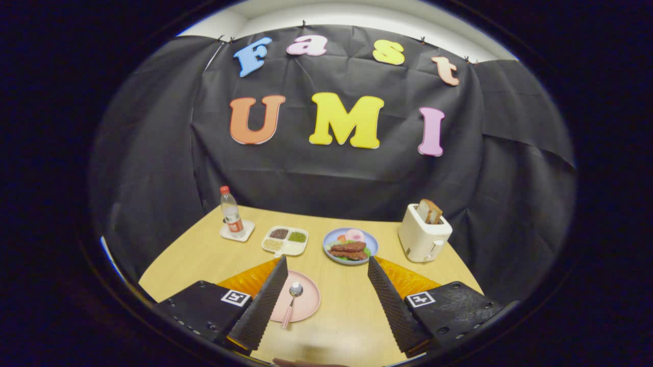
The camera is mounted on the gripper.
Of the point at (372, 162) and the pink plate @ (309, 300), the more remote from the camera is the point at (372, 162).
The estimated distance from the point at (372, 162) to the point at (318, 70) is 0.641m.
The camera depth at the point at (318, 70) is 0.631m.
Of the point at (411, 253) and the point at (227, 142), the one in front from the camera's view is the point at (411, 253).
distance from the point at (227, 142) to the point at (411, 253) is roughly 1.070m
As the crow flies, the point at (454, 260) to the pink plate @ (309, 300) is 0.577m.
The point at (454, 260) has a depth from the camera of 0.456m.
The point at (205, 268) is at a depth of 0.353m.
